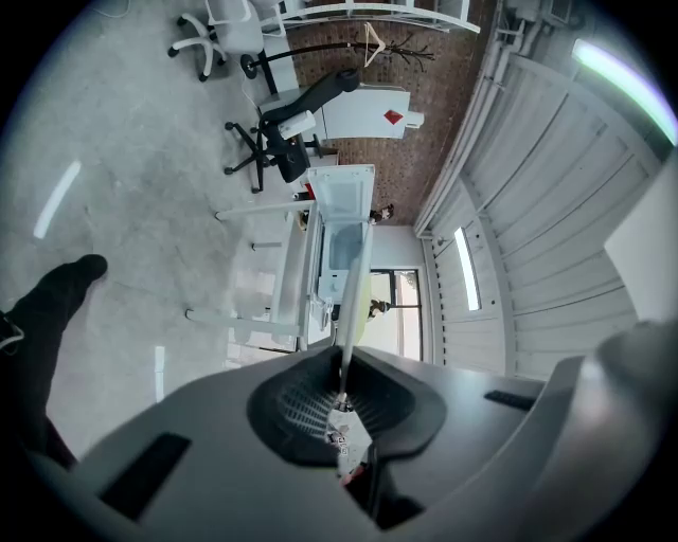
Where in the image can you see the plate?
(353, 301)

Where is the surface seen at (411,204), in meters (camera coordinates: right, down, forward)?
(1.499, -1.366, 3.040)

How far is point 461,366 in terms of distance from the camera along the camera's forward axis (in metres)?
2.06

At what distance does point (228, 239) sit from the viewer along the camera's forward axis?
1.01 m

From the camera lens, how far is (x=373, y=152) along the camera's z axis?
2.05 metres

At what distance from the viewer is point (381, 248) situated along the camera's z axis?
11.874 feet

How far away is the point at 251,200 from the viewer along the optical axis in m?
1.25

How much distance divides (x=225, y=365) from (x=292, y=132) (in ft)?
5.69

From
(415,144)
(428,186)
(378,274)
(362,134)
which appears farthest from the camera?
(378,274)

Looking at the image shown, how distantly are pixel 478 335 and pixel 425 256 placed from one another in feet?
6.59

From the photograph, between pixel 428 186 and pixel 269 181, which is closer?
pixel 269 181

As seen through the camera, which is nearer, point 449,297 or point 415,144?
point 415,144

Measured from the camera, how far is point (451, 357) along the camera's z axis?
7.806 feet

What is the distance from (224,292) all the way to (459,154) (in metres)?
3.09

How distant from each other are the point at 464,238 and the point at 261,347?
105.90 inches

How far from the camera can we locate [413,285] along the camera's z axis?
138.21 inches

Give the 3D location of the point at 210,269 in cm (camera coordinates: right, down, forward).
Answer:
(-82.3, -0.3, 85.1)

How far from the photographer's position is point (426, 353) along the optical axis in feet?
9.52
